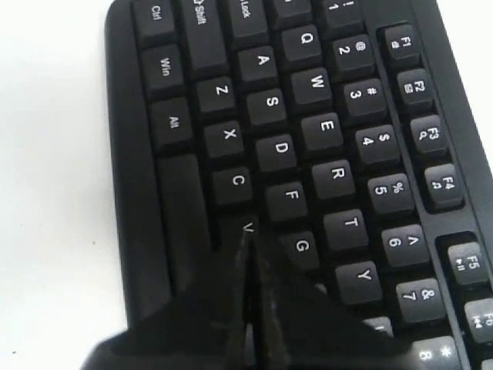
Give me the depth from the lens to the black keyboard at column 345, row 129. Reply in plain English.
Roughly 5.9 inches from the viewpoint.
